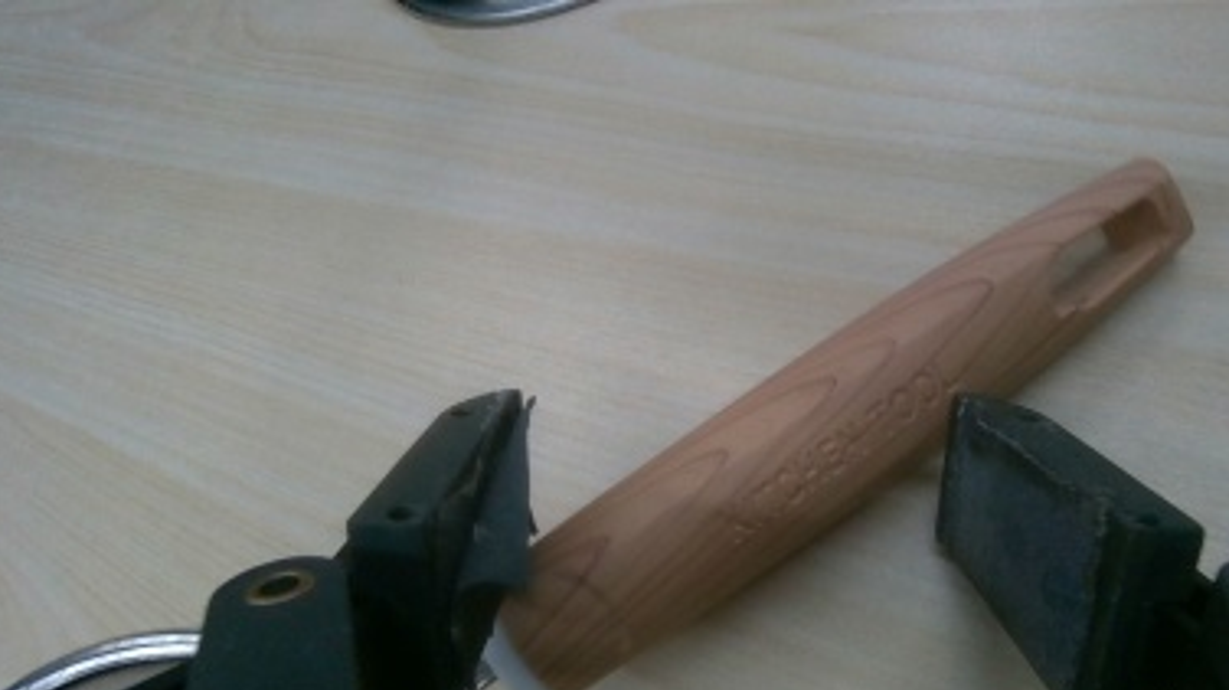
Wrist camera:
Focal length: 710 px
the wooden handle - width = 2.1 cm.
estimated depth of the wooden handle = 9.9 cm.
